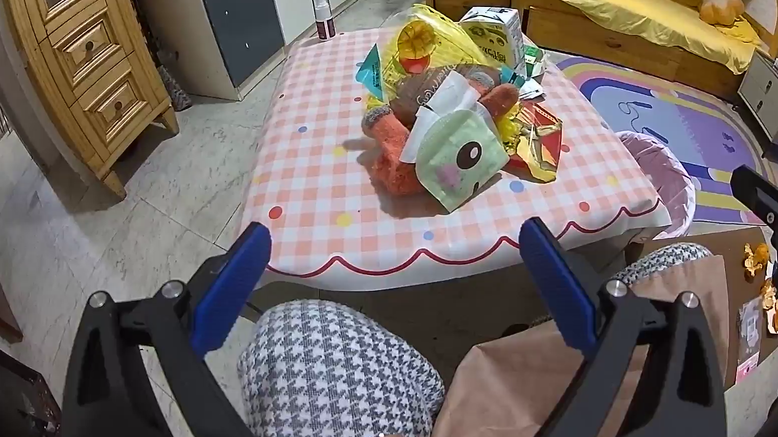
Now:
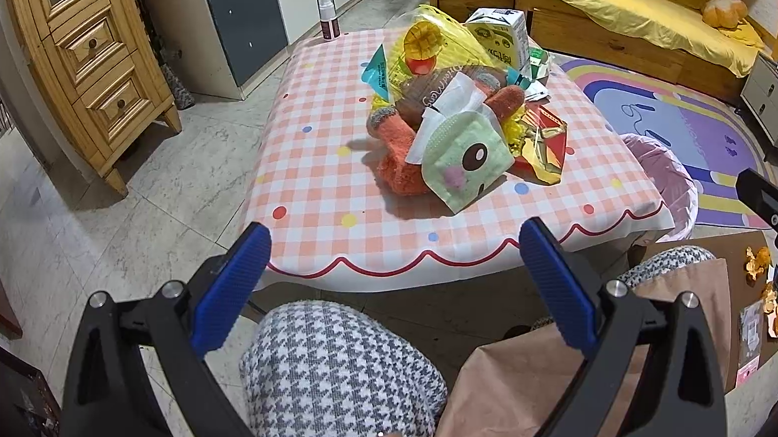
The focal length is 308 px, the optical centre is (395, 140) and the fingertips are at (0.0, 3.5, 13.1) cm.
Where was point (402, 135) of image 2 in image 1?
[397, 134]
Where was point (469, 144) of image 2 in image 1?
[463, 142]
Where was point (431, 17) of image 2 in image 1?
[424, 16]
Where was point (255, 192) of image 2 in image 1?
[251, 192]
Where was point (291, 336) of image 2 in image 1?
[287, 335]
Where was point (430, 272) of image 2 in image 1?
[426, 271]
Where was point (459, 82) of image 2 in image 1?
[452, 81]
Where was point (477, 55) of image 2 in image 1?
[471, 53]
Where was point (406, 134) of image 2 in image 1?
[400, 133]
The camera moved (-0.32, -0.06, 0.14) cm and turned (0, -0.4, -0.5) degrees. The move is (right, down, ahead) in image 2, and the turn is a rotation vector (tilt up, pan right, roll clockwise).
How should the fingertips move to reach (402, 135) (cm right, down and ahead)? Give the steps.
In image 1: (397, 134)
Lens distortion: small
Corrected for the turn = (397, 134) rotated by (0, 0.4, 0.5) degrees = (399, 134)
Parallax in x = 399 - 402 = -3 px, too small to triangulate
Depth ≈ 27.5 cm
Right of the camera = (x - centre x) × depth / focal length = (402 - 395) × 27.5 / 308 = 0.6 cm
Down from the camera = (y - centre y) × depth / focal length = (135 - 140) × 27.5 / 308 = -0.4 cm
From the fingertips = (right, down, depth) - fingertips = (0.6, -0.4, 27.5) - (0.0, 3.5, 13.1) = (0.6, -3.9, 14.4) cm
If I closed now, would that point be between the fingertips? no
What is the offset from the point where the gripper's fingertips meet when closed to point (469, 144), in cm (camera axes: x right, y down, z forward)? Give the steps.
In image 1: (463, 142)
Lens distortion: small
Corrected for the turn = (463, 142) rotated by (0, 0.4, 0.5) degrees = (465, 143)
Parallax in x = 465 - 469 = -4 px, too small to triangulate
Depth ≈ 25.3 cm
Right of the camera = (x - centre x) × depth / focal length = (469 - 395) × 25.3 / 308 = 6.1 cm
Down from the camera = (y - centre y) × depth / focal length = (144 - 140) × 25.3 / 308 = 0.3 cm
From the fingertips = (right, down, depth) - fingertips = (6.1, 0.3, 25.3) - (0.0, 3.5, 13.1) = (6.1, -3.2, 12.2) cm
If I closed now, would that point be between the fingertips? no
